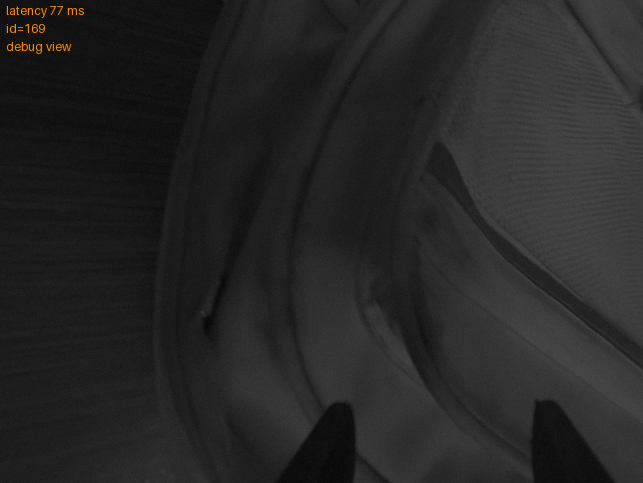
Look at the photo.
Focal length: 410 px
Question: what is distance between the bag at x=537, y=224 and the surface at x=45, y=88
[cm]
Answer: 17.6 cm.

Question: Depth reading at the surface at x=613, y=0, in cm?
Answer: 15.8 cm.

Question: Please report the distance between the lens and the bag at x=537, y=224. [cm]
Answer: 14.6 cm.

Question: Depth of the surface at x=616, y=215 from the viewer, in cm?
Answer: 16.4 cm.

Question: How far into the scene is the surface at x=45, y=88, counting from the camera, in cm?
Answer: 16.2 cm.

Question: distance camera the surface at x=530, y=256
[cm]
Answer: 14.5 cm.

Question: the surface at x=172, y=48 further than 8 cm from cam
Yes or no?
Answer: Yes.

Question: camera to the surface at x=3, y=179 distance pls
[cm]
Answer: 16.4 cm.

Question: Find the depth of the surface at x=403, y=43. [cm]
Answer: 13.4 cm.

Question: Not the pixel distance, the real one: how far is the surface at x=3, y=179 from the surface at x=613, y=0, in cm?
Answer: 24.7 cm.

